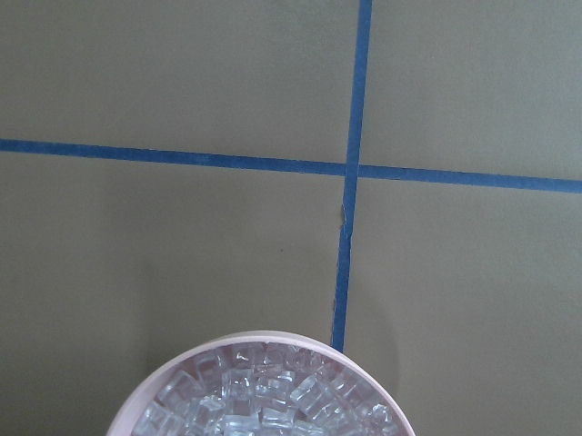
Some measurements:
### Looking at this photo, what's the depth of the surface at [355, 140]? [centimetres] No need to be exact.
34 centimetres.

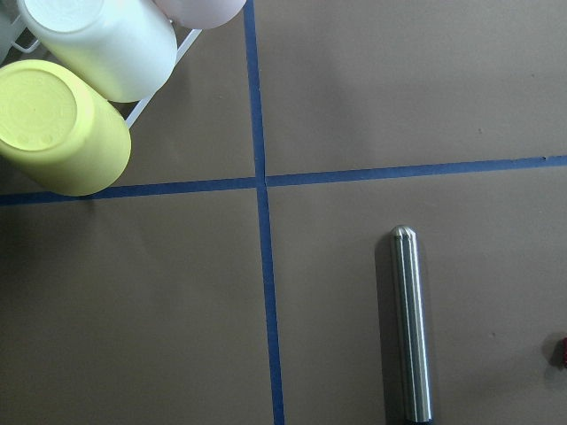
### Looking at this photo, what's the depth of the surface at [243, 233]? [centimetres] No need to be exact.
38 centimetres.

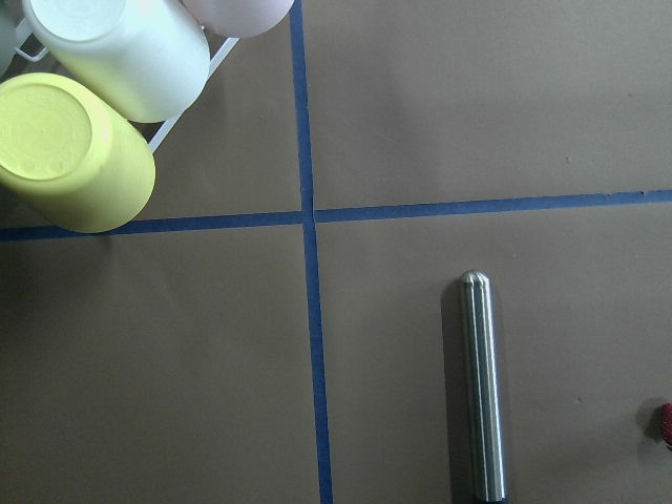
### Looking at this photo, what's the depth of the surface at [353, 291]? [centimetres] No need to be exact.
38 centimetres.

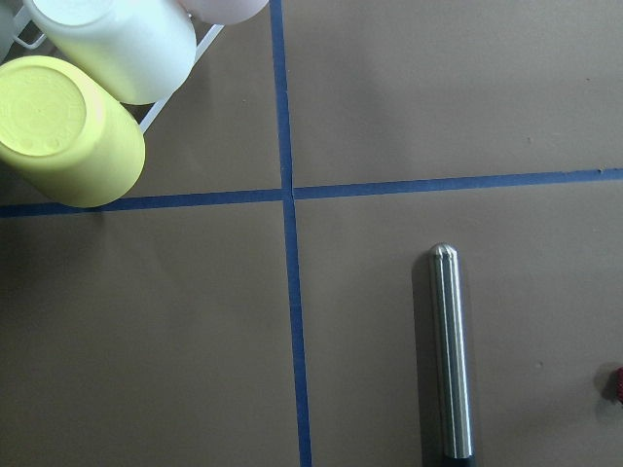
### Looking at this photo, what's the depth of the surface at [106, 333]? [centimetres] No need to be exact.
37 centimetres.

